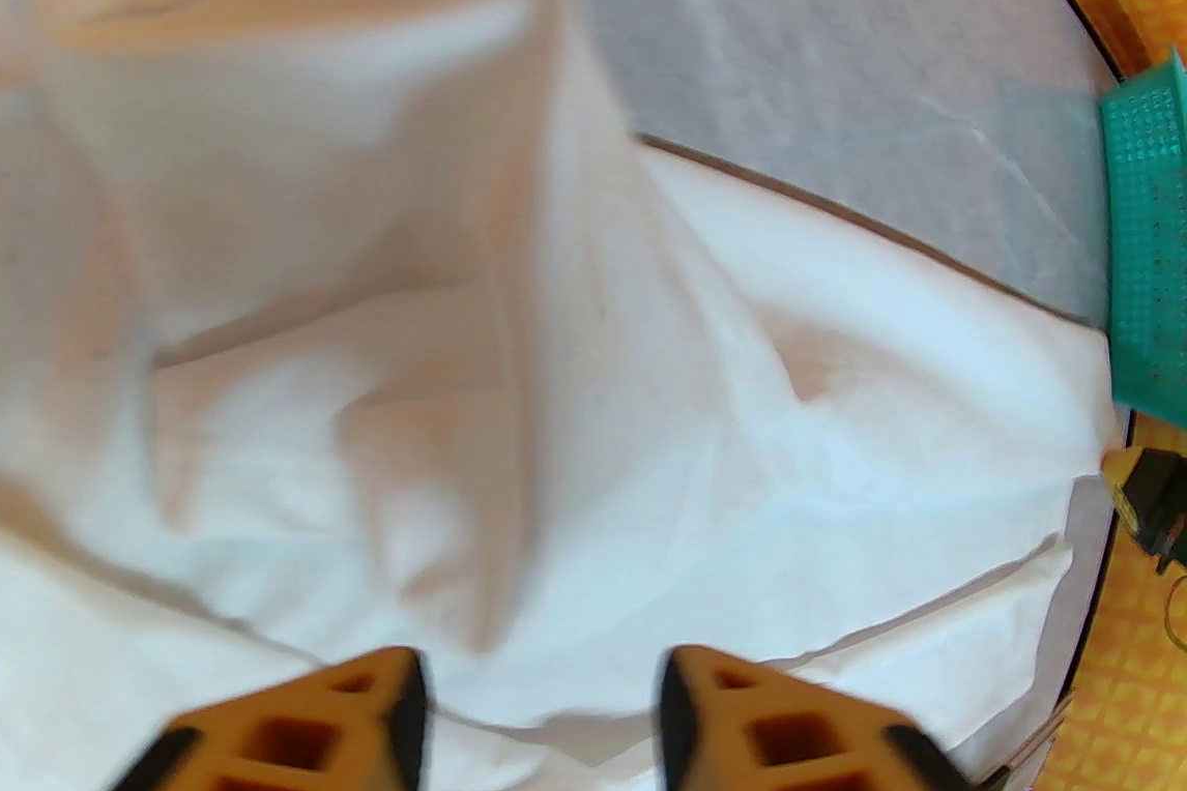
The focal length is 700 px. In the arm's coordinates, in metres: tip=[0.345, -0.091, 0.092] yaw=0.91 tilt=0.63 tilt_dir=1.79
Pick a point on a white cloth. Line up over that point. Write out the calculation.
White cloth: pixel (291, 303)
Spot straight below the gripper: (351, 498)
Offset right in the image ≈ -0.014 m
Offset up in the image ≈ 0.047 m
Image right, in the arm's axes = (cos(yaw), sin(yaw)) = (cos(0.91), sin(0.91)) = (0.614, 0.790)
Image up, in the arm's axes = (-sin(yaw), cos(yaw)) = (-0.790, 0.614)
Move = offset right · image right + offset up · image up = -0.014 · (0.614, 0.790) + 0.047 · (-0.790, 0.614) = (-0.046, 0.018) m
New position = tip + move = (0.345, -0.091) + (-0.046, 0.018) = (0.299, -0.073) m
Distance to move = √((-0.046)² + 0.018²) = 0.049 m
Lined up before moving (within 0.02 m)? 0.049 ≥ 0.02, so no
